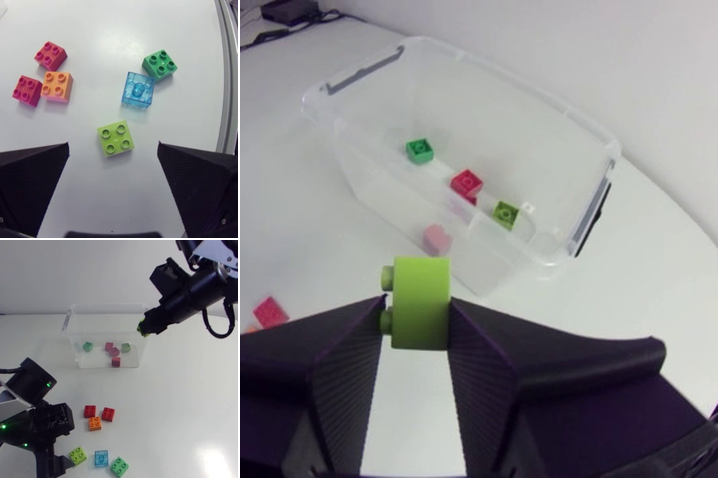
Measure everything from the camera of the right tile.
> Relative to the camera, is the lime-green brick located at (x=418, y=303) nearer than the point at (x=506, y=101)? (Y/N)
Y.
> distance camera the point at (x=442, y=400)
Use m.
0.297 metres.
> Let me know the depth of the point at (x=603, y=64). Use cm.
45.5 centimetres.
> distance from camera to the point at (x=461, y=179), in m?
0.416 metres.
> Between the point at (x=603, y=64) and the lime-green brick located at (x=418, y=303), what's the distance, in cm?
55.3 centimetres.
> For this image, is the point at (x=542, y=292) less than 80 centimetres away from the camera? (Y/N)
Y.
